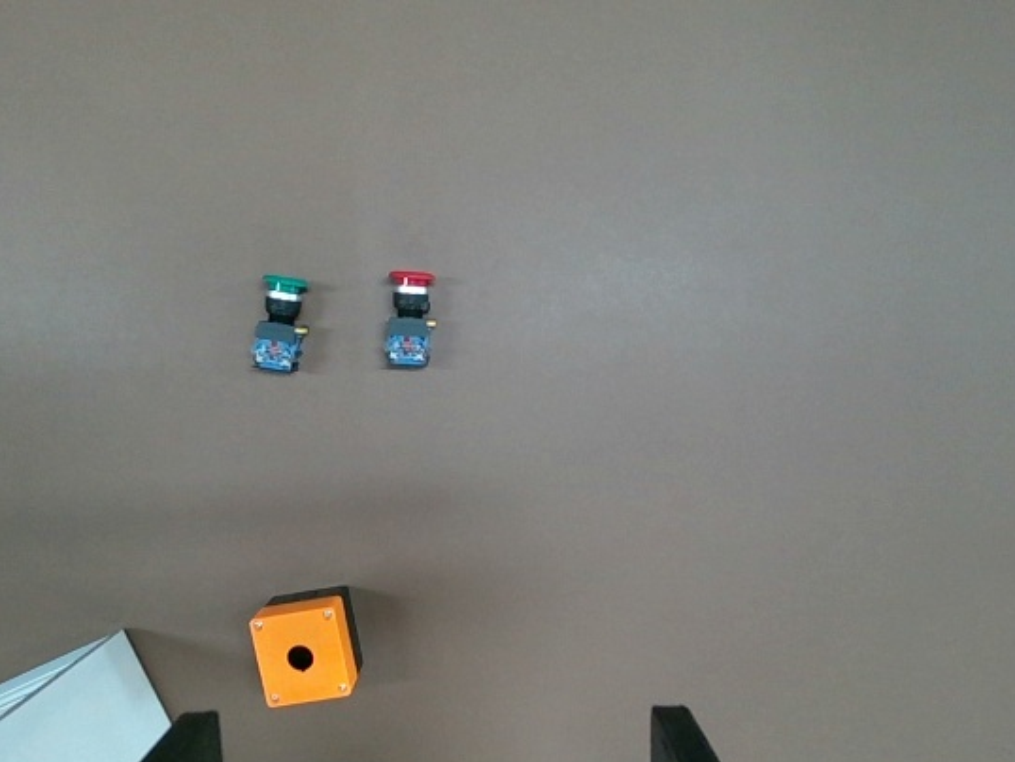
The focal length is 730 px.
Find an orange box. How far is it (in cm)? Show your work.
Position in the image: (306, 642)
Opposite edges: (296, 595), (316, 700)
Span in pixels = sqrt((316 - 296)**2 + (700 - 595)**2) = 107 px
True span ~ 8.9 cm
Depth = focal length * true span / span in pixels = 730 * 8.9 / 107 = 60.7 cm
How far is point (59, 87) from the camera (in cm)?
60.9
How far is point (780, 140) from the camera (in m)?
0.607
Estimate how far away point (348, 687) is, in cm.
60.7
